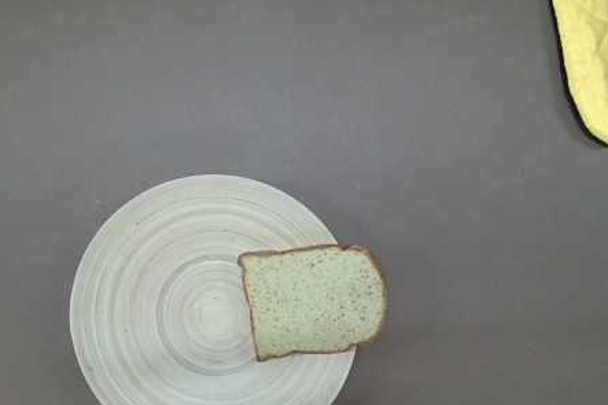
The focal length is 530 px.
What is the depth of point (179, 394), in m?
0.577
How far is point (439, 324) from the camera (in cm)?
58.7
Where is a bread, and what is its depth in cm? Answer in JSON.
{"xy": [317, 297], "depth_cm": 53.2}
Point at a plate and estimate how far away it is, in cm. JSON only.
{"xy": [158, 312], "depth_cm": 57.4}
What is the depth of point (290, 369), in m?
0.570
